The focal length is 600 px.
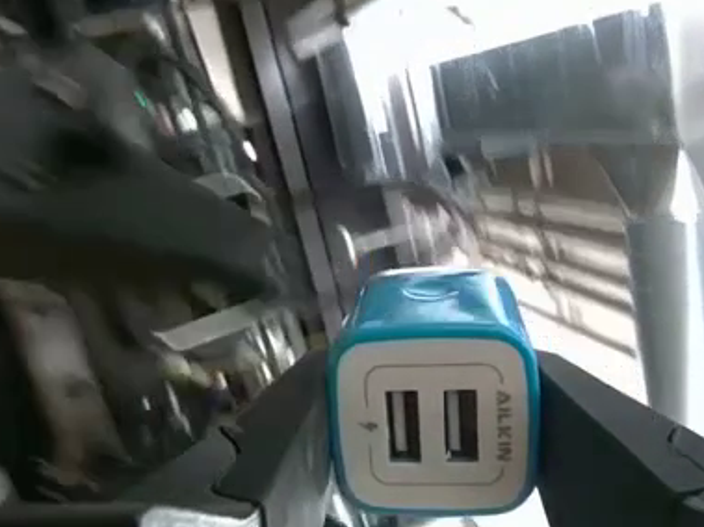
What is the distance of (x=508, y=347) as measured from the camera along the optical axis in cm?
8.6

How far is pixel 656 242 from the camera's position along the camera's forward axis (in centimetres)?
181.0

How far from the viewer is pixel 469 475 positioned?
0.091m

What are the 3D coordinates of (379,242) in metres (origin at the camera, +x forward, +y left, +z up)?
(4.279, -0.203, 0.148)

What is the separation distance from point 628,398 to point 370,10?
3.185 m

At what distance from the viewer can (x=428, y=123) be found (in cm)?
336.8

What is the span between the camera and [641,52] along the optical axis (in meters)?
1.779

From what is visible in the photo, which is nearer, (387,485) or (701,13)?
(387,485)

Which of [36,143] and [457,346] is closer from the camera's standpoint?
[457,346]

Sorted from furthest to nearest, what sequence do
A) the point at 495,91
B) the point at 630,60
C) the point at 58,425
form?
the point at 495,91, the point at 630,60, the point at 58,425

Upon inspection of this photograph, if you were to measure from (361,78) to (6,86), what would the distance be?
379.2 centimetres

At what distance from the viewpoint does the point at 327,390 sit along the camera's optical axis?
3.61 inches

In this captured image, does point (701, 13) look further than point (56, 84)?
Yes

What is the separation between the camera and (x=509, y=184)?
3.019 metres

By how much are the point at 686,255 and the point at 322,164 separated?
2.774 metres

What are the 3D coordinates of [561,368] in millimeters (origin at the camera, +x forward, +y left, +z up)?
(92, -33, -16)

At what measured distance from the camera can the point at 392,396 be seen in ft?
0.292

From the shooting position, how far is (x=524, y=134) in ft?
8.083

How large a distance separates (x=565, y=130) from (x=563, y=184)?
0.481 m

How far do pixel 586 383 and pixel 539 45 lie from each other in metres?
2.428

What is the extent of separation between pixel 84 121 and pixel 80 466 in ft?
0.275

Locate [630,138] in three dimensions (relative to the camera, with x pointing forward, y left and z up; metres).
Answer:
(1.886, -0.887, 0.398)

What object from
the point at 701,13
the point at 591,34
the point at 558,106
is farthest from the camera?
the point at 558,106
